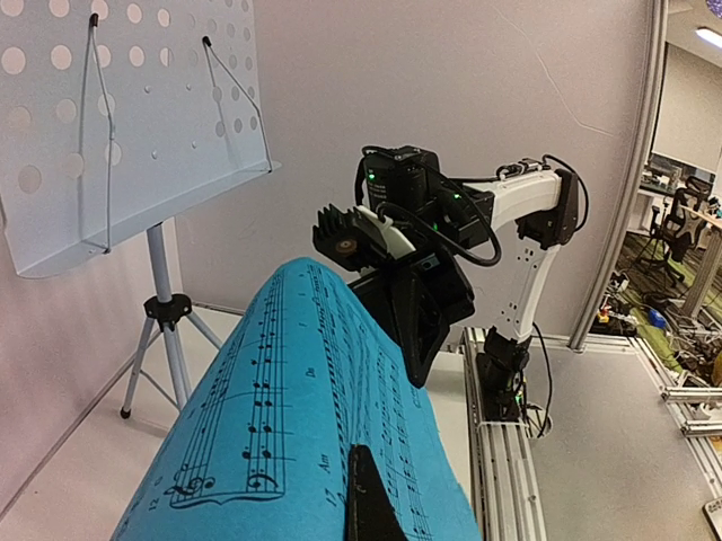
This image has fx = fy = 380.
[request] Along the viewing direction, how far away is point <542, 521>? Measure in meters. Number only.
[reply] 0.455
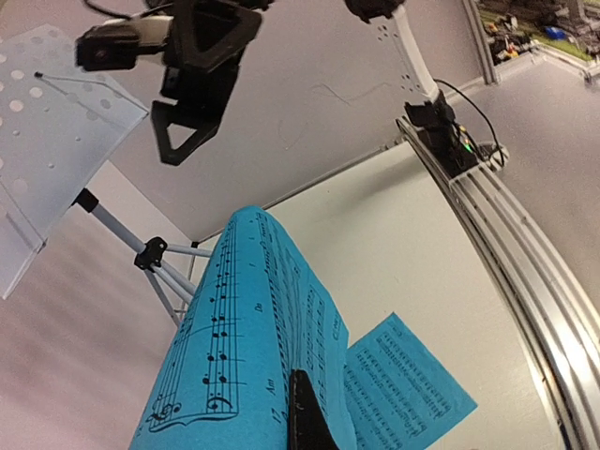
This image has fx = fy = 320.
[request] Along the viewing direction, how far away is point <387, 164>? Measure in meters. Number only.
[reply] 0.764
